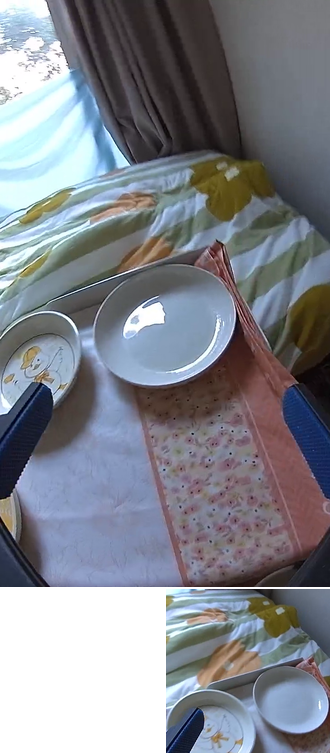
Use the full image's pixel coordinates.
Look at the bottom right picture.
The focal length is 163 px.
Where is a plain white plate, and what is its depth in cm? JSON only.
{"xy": [291, 700], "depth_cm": 39.3}
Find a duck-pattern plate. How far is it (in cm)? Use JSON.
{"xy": [220, 734], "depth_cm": 29.4}
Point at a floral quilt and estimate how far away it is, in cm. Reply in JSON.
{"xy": [167, 639], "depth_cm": 56.1}
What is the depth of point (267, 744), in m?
0.304
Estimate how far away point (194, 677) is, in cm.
58.9
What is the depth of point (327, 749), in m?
0.315
